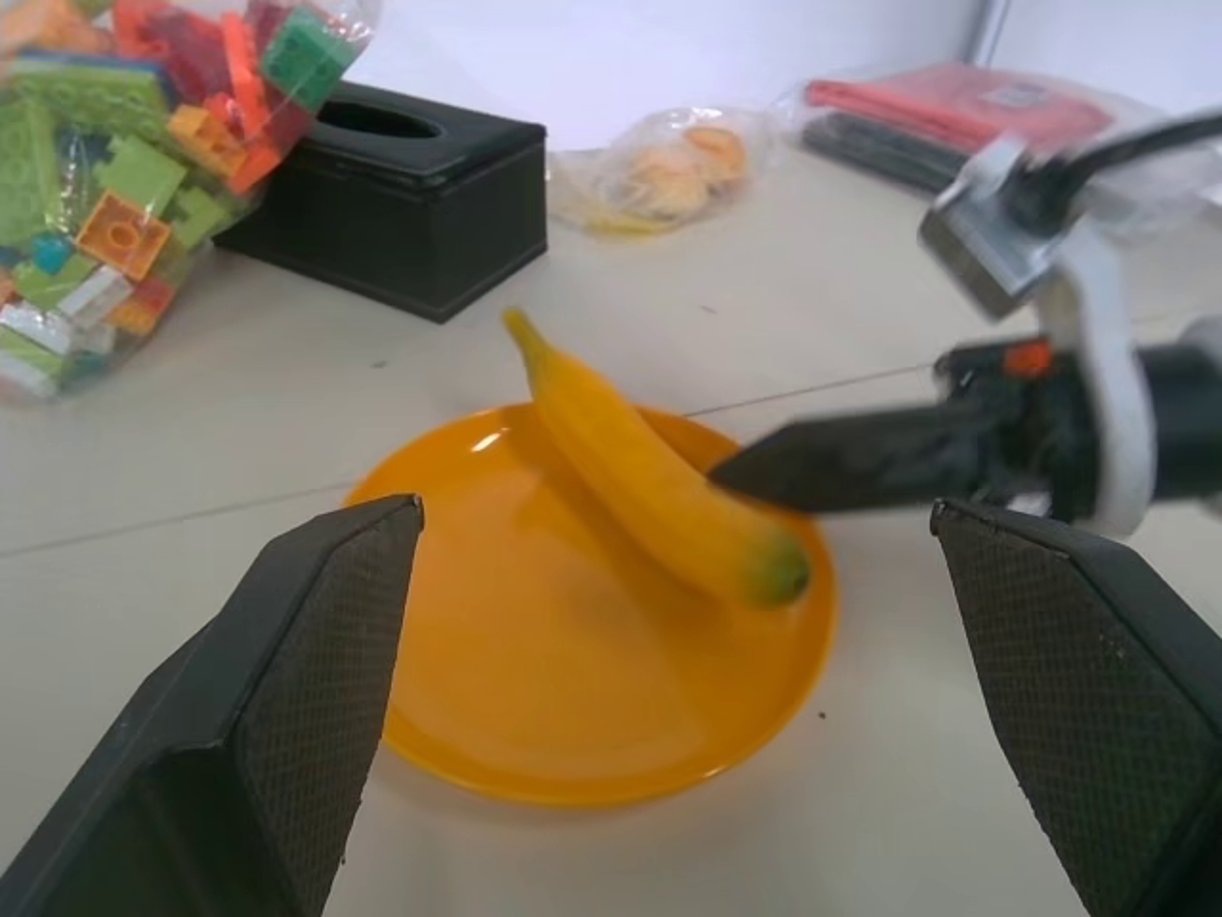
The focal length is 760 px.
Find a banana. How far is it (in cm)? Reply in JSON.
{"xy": [732, 553], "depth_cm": 25.4}
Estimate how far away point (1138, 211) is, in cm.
54.8
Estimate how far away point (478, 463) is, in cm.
33.7
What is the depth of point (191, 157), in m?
0.38
